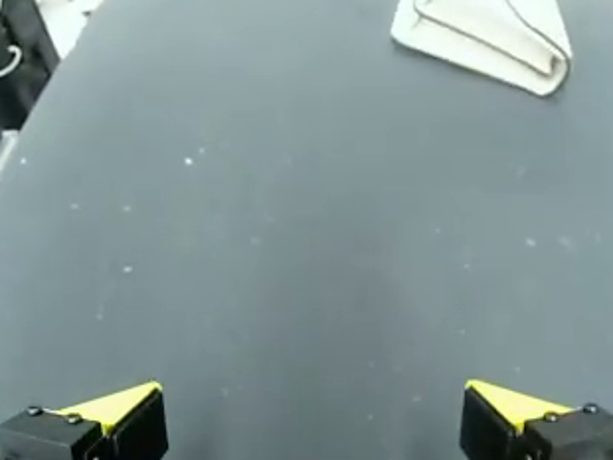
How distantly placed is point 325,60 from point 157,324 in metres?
0.21

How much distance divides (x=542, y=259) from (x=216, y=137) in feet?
0.68

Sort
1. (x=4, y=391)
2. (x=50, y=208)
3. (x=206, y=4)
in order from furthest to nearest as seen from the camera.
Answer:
(x=206, y=4)
(x=50, y=208)
(x=4, y=391)

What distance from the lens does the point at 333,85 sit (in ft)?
0.90

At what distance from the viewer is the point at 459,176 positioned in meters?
0.24

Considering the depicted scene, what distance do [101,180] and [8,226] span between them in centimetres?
7.0

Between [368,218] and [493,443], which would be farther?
[368,218]

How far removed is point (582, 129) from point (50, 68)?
1.40 metres

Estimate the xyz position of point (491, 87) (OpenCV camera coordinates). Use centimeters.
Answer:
(13.9, -10.8, 28.1)

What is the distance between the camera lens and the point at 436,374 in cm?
18.1

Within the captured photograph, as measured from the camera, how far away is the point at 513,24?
0.25 metres

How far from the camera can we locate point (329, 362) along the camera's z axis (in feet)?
0.60

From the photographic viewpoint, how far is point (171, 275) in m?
0.20

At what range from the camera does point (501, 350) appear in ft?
0.61

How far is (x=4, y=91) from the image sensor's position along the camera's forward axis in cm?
91.2

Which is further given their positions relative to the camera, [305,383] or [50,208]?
[50,208]

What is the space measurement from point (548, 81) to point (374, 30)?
0.480ft

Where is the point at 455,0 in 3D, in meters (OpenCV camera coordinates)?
(0.108, -0.167, 0.259)

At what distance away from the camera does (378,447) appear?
0.539 feet

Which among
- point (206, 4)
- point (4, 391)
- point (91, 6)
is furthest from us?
point (91, 6)

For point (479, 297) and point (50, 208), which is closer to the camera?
point (479, 297)

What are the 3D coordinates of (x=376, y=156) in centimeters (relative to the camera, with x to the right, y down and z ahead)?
(4.1, -4.3, 24.2)

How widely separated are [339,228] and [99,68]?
0.23 meters
